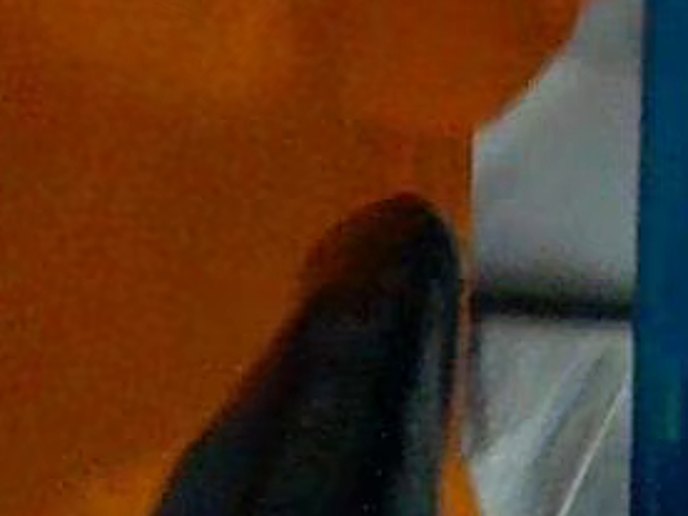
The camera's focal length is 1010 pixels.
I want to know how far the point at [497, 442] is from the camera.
roughly 0.740 m
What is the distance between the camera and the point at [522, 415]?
roughly 0.748 m
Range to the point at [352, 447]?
roughly 0.067 m
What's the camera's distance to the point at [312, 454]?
roughly 0.066 m
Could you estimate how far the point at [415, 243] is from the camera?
roughly 0.095 m
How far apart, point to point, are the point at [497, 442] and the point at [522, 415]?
roughly 0.028 m
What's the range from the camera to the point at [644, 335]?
roughly 0.087 m
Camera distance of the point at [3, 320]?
roughly 0.189 m
